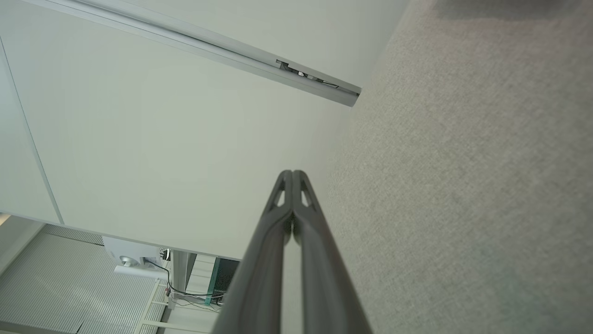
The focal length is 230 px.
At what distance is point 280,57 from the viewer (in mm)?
620

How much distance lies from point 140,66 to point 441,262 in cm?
80.4

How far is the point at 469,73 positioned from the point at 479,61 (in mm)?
11

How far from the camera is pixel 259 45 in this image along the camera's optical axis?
1.974 ft

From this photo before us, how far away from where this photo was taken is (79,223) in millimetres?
1059

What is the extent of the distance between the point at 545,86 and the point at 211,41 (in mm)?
666

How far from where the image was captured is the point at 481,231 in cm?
13.5

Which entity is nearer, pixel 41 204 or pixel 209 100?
pixel 209 100

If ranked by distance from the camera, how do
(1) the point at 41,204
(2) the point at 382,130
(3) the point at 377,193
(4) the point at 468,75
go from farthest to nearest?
(1) the point at 41,204
(2) the point at 382,130
(3) the point at 377,193
(4) the point at 468,75

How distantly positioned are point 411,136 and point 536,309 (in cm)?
15.1

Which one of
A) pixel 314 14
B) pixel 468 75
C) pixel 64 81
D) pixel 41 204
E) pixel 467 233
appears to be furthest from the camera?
pixel 41 204

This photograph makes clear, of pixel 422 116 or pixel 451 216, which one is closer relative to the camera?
pixel 451 216

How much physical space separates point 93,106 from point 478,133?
967 mm

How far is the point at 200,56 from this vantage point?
620 millimetres

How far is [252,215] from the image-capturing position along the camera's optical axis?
3.345 ft

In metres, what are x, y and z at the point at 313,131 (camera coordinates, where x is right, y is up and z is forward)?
(0.062, 0.108, 0.752)

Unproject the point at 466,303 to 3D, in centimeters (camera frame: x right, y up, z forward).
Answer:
(10.4, -8.5, 13.3)

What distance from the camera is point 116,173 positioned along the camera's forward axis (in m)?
0.874

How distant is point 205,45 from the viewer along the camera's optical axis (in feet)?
1.991

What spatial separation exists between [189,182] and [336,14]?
0.764 meters

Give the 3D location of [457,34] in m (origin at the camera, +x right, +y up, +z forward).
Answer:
(0.146, 0.116, 0.197)

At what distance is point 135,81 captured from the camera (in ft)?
2.177

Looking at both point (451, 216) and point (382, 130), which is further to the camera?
point (382, 130)
